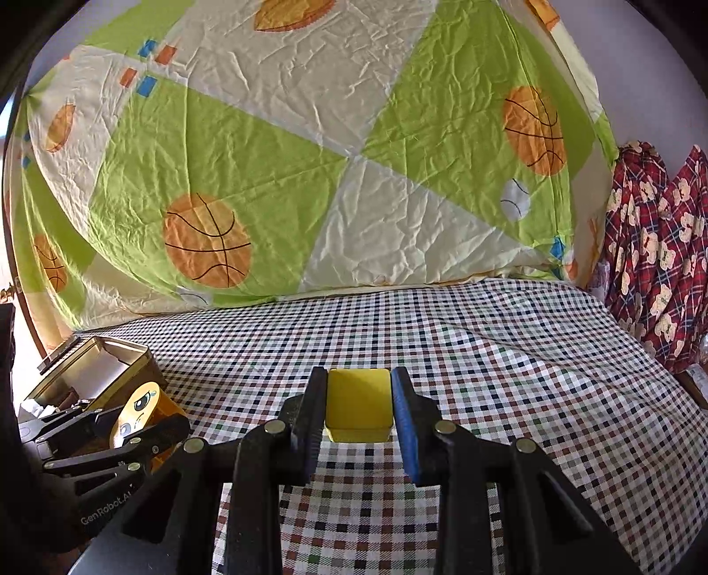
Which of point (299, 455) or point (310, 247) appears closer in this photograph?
point (299, 455)

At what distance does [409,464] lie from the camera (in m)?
0.07

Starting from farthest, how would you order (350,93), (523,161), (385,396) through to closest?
(523,161) > (350,93) > (385,396)

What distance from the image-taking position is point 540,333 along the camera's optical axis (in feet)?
0.89

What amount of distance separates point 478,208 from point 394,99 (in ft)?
0.65

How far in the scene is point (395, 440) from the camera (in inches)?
7.15

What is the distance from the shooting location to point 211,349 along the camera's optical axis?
0.32 metres

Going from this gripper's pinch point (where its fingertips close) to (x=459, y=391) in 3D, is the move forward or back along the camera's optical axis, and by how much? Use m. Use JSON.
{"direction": "forward", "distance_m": 0.089}

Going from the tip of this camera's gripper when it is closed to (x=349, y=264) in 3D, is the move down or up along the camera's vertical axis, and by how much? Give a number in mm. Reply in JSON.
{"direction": "up", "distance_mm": 94}

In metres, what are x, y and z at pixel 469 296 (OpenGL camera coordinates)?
(0.160, 0.011, -0.366)

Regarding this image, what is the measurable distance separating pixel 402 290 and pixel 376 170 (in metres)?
0.18

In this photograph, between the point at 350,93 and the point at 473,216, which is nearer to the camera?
the point at 350,93

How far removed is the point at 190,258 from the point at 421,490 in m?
0.42

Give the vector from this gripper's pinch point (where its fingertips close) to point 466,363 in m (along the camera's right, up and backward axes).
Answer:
(0.106, -0.022, -0.120)

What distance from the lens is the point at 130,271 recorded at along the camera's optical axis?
0.37 m

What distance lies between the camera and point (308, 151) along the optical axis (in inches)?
12.44

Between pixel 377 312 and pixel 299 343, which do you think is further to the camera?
pixel 377 312

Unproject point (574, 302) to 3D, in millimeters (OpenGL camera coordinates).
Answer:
(311, 3, -299)

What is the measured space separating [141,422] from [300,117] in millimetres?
373

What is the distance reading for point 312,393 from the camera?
0.317 ft

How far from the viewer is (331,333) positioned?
0.33 meters

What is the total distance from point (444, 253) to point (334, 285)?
171mm

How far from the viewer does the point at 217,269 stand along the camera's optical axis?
37.5cm

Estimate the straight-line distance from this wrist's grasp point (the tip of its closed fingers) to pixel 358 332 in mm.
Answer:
195

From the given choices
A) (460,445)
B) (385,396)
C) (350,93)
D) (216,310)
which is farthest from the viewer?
(216,310)

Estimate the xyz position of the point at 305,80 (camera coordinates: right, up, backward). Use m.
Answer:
(-0.070, 0.304, -0.271)

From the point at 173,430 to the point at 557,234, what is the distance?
1.794ft
